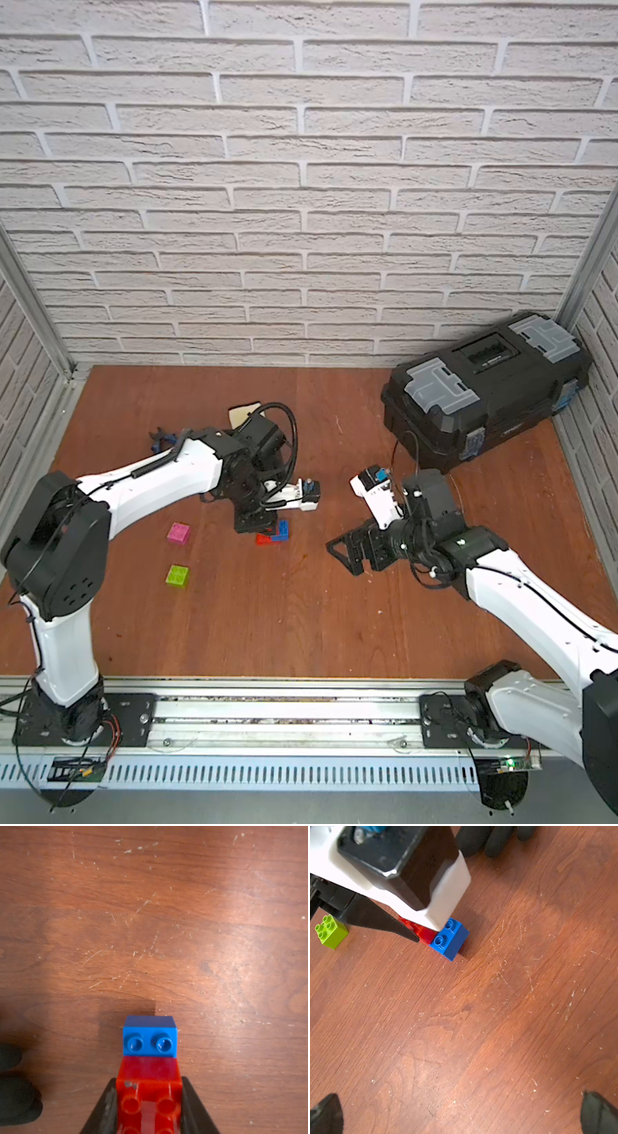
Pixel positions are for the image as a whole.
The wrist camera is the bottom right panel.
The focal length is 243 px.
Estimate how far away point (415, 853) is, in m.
0.083
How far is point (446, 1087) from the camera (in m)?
0.218
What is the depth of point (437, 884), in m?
0.099
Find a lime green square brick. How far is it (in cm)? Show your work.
Pixel: (331, 930)
Endpoints: (320, 923), (341, 941)
Apparent size = sqrt((341 - 320)^2 + (941 - 923)^2) = 28 px
Actual size: about 3.7 cm
Distance = focal length * actual size / apparent size = 243 * 3.7 / 28 = 32.1 cm
